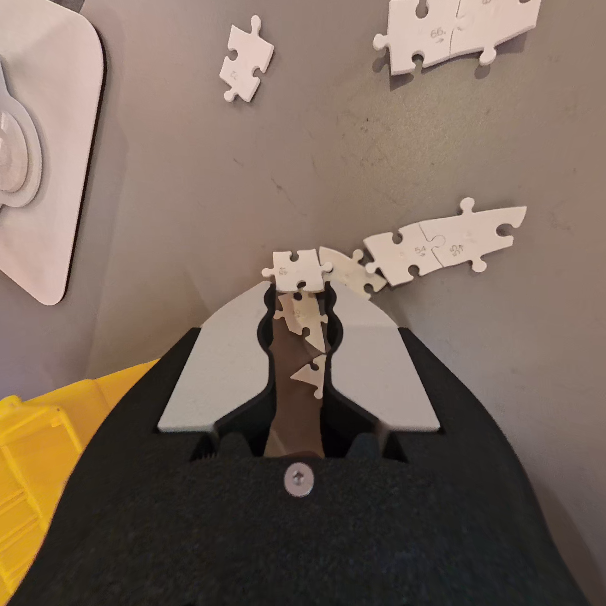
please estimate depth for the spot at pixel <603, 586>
Approximately 13 cm.
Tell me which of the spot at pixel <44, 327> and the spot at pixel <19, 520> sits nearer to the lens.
The spot at pixel <19, 520> sits closer.
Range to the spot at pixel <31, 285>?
Somewhere near 24 cm.
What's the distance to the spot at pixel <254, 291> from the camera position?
Roughly 11 cm.
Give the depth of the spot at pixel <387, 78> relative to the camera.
Looks like 12 cm.
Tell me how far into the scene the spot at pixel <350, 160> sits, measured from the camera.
Roughly 13 cm from the viewpoint.
